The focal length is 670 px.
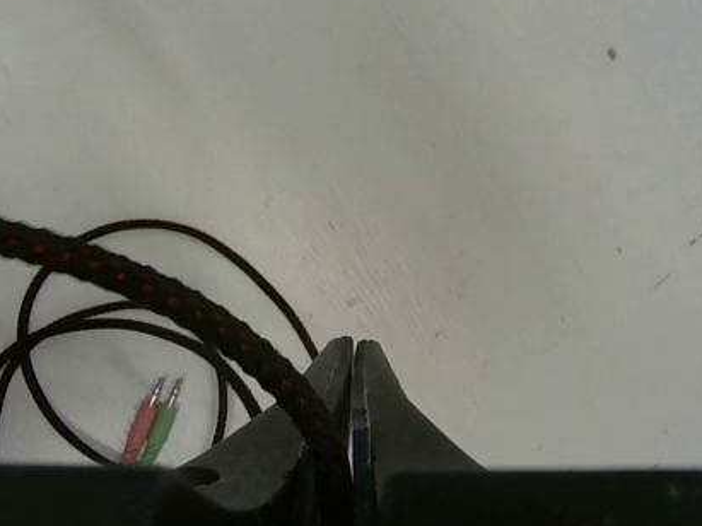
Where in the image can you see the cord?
(58, 253)

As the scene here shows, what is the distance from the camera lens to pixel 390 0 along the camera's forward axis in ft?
1.136

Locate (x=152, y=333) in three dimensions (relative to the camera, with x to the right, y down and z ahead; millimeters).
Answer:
(-94, 34, 323)

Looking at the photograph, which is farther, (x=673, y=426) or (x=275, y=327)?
(x=673, y=426)

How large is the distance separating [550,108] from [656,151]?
0.065m

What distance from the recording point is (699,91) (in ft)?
1.196

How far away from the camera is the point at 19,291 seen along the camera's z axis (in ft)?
1.045

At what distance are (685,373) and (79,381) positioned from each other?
0.315 meters

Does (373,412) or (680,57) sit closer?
(373,412)

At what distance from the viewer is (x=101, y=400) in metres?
0.320

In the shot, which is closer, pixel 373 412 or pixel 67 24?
pixel 373 412

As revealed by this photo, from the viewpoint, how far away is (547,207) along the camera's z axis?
1.152 ft

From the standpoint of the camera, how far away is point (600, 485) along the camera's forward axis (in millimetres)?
33

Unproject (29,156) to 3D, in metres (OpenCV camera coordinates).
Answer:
(-0.151, -0.050, 0.322)

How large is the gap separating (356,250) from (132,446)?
0.143 m

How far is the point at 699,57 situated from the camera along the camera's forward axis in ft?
1.199

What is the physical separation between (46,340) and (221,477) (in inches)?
10.87

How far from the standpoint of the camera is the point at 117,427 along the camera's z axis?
0.321 meters
